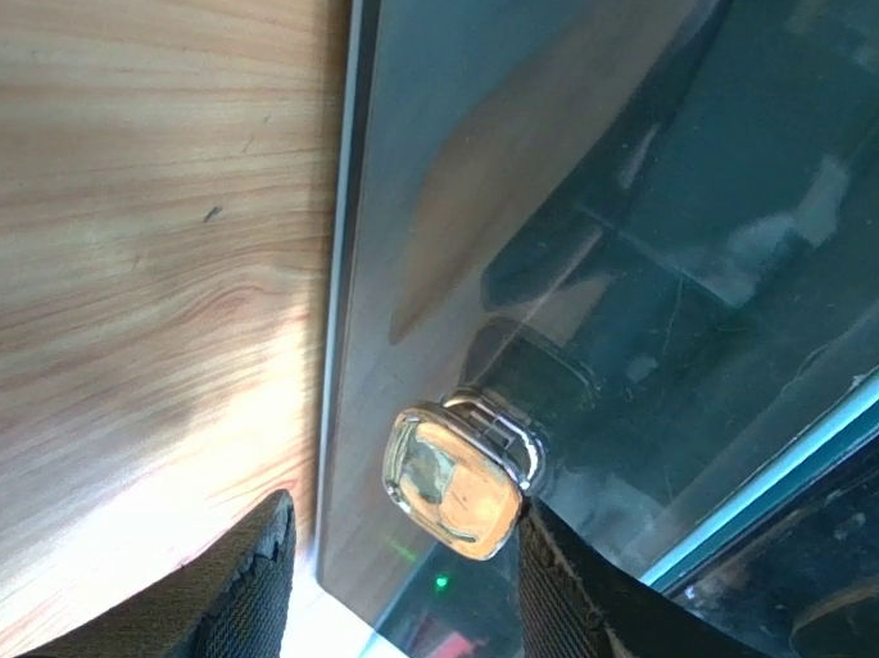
Operator: Grasp planning: width of the faceted metal knob seen at column 462, row 449 (millimeters)?
Robot: 26
